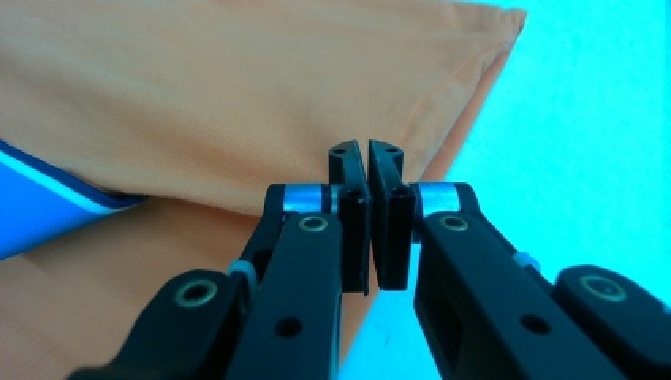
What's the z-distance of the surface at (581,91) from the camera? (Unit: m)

Roughly 0.232m

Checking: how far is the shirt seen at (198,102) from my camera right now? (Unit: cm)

Roughly 17.0cm

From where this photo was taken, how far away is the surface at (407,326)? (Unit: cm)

Roughly 14.1cm

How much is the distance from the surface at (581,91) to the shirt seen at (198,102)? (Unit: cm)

Roughly 24.4cm

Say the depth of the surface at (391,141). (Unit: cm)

Roughly 17.5cm

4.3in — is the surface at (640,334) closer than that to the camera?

Yes

